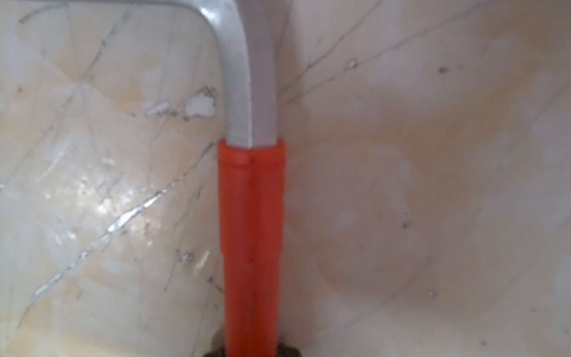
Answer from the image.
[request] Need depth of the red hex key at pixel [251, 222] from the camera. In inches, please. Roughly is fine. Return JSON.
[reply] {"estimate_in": 3}
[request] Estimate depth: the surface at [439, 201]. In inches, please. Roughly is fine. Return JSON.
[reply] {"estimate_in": 3}
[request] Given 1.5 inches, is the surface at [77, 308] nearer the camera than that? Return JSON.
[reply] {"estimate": false}
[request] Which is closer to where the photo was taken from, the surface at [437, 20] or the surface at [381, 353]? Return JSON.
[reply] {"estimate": "surface at [437, 20]"}
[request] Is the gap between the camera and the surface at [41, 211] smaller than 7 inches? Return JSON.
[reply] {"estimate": true}
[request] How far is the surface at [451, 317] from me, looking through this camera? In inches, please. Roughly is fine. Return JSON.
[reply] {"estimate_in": 4}
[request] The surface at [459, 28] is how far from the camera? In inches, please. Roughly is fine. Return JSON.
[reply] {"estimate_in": 3}
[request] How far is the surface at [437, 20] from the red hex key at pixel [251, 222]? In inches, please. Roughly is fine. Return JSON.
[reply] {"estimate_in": 2}
